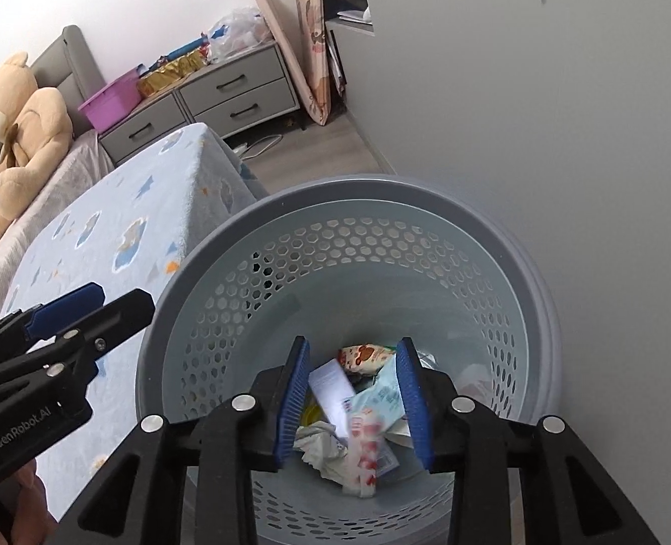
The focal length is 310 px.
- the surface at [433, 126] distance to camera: 0.475 meters
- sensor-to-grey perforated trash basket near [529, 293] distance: 0.136 meters
